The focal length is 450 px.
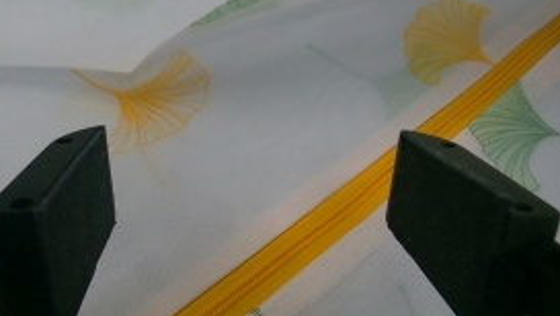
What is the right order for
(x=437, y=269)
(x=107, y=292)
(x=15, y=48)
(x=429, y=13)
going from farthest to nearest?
(x=429, y=13) > (x=15, y=48) > (x=107, y=292) > (x=437, y=269)

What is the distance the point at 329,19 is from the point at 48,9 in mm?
122

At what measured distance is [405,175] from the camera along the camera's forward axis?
101 mm

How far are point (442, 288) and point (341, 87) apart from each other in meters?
0.10

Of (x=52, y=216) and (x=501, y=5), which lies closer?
(x=52, y=216)

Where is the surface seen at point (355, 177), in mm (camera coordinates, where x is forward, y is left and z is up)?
(156, -25, -7)

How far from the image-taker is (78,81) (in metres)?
0.17

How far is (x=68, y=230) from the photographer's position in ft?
0.25

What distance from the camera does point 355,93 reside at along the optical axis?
176 millimetres

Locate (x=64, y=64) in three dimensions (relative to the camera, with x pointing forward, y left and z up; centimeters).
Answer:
(16.9, 8.6, 3.8)

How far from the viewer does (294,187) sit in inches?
5.96

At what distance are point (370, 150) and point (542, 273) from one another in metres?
0.09

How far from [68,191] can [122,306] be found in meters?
0.06

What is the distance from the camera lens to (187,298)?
4.97 inches

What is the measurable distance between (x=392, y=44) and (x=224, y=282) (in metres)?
0.12

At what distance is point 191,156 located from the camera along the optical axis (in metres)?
0.15

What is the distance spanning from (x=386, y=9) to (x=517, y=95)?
0.208ft

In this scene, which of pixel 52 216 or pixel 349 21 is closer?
pixel 52 216

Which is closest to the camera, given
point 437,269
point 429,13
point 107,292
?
point 437,269

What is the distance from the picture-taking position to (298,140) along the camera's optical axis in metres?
0.16

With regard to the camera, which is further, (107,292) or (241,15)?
(241,15)

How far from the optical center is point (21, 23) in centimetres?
17.9

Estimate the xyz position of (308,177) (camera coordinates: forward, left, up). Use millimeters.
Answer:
(154, -9, -7)
